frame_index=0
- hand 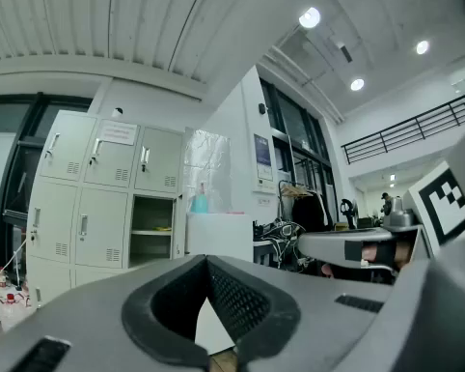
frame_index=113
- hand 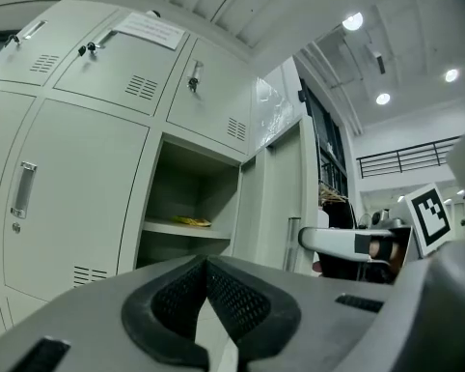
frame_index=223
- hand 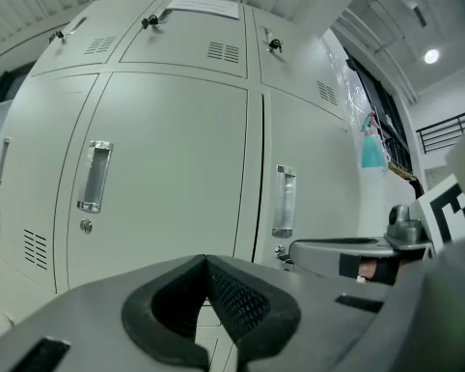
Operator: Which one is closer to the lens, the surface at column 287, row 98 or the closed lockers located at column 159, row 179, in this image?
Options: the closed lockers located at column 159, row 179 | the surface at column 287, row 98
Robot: the closed lockers located at column 159, row 179
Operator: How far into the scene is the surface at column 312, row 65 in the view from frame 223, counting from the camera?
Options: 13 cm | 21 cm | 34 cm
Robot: 34 cm
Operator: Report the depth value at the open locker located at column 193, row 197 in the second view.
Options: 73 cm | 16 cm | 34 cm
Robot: 73 cm
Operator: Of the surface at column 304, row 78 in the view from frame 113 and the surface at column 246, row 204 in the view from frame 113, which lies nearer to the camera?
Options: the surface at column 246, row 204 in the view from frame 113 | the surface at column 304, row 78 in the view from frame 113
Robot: the surface at column 246, row 204 in the view from frame 113
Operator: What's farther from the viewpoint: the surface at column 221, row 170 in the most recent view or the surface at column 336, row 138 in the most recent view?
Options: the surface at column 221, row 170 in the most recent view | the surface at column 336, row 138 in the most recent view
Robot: the surface at column 336, row 138 in the most recent view
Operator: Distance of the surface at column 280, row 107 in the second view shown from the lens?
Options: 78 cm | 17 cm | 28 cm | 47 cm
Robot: 78 cm
